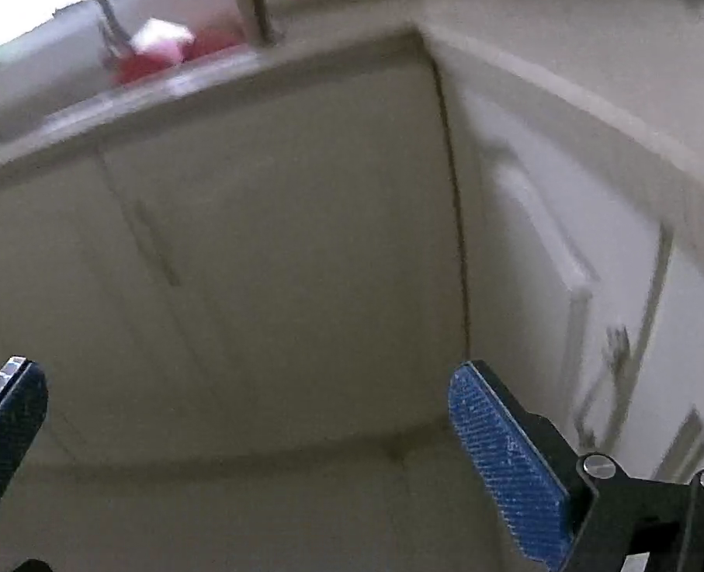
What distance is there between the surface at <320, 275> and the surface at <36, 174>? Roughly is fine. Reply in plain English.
Around 417 millimeters.

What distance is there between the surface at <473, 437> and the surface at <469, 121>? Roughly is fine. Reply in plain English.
Around 459 millimeters.

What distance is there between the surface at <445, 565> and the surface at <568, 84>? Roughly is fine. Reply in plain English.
Around 775 millimeters.

